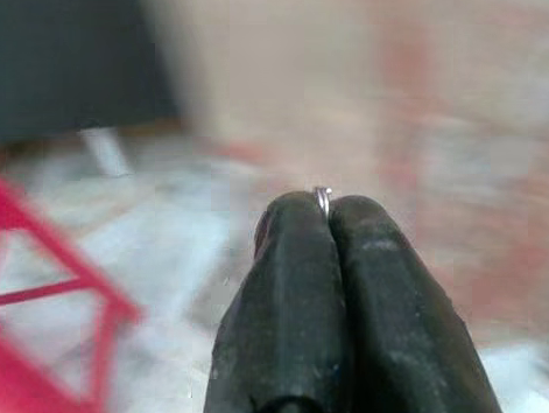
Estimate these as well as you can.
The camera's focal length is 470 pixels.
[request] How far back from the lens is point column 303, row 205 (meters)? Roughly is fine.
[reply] 0.08 meters.
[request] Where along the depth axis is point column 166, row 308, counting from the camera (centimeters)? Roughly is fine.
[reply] Close to 99 centimeters.
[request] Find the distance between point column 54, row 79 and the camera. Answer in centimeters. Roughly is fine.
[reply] Depth: 92 centimeters.
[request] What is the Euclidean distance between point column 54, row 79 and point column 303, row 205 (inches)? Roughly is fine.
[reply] That's roughly 38 inches.
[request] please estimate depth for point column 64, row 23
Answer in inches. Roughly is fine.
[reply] 34 inches.
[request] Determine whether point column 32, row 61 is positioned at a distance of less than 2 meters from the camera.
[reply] yes
